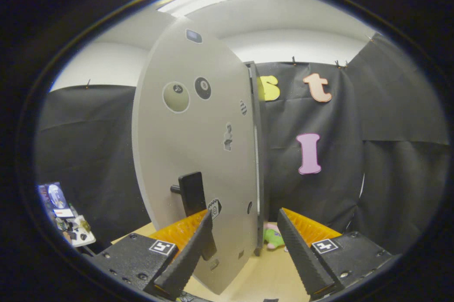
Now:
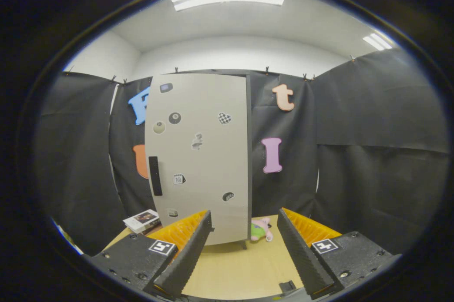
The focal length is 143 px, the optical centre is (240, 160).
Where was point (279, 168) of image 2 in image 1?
[318, 169]
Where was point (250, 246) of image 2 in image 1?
[266, 254]
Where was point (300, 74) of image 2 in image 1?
[332, 62]
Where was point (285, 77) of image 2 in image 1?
[315, 66]
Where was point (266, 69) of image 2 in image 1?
[292, 59]
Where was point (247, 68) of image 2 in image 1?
[273, 60]
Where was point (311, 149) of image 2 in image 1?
[355, 146]
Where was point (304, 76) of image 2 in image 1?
[336, 63]
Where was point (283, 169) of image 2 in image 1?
[322, 170]
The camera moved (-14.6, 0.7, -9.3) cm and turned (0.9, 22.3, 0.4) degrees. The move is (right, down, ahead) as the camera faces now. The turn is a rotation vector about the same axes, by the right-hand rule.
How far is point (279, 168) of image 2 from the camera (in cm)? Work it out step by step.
Same point in image 1: (318, 169)
Lens distortion: too large to triangulate
Depth by eye ≈ 112.6 cm
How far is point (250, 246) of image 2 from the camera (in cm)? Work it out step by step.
Same point in image 1: (266, 254)
Lens distortion: too large to triangulate
Depth by eye ≈ 64.4 cm
